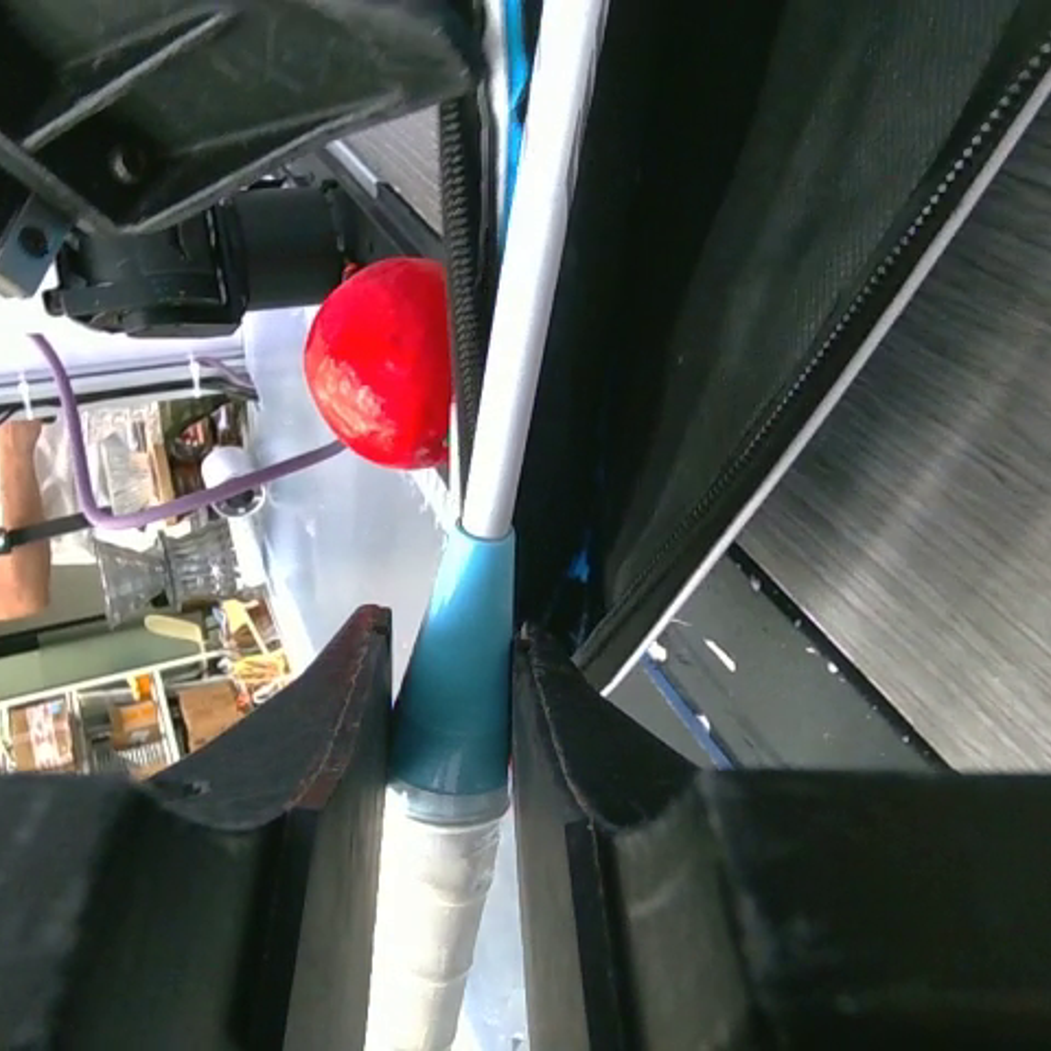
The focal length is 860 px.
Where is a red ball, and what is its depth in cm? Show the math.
Position in the image: (379, 338)
Edges: (372, 264), (383, 465)
Size in pixels = sqrt((383 - 372)^2 + (465 - 264)^2) = 201 px
Physical size: about 7.4 cm
Depth = focal length * physical size / size in pixels = 860 * 7.4 / 201 = 31.7 cm
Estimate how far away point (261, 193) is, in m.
0.440
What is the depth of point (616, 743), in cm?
8.7
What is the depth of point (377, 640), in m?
0.125
